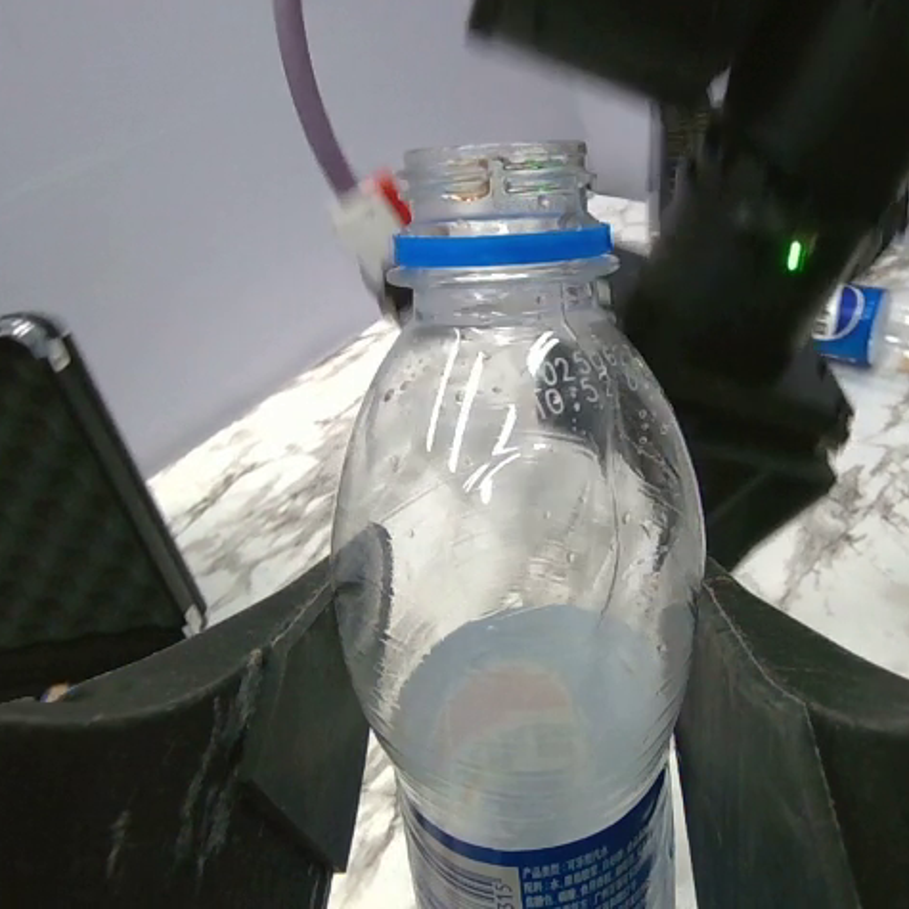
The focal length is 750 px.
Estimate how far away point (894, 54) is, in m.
0.170
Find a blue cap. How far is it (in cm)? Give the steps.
Position in the image: (546, 247)
Edge pixels: (394, 252), (610, 242)
Apparent size = √((610 - 394)² + (252 - 242)²) = 216 px
Real size ≈ 2.8 cm
Depth = focal length × real size / apparent size = 750 × 2.8 / 216 = 9.7 cm
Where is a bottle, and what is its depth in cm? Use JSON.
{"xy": [521, 536], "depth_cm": 9.6}
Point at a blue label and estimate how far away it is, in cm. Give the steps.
Position in the image: (619, 869)
Edge pixels: (412, 864), (671, 838)
Apparent size = √((671 - 412)² + (864 - 838)²) = 260 px
Real size ≈ 4.2 cm
Depth = focal length × real size / apparent size = 750 × 4.2 / 260 = 12.1 cm
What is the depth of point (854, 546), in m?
0.462
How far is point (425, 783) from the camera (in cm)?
10.6
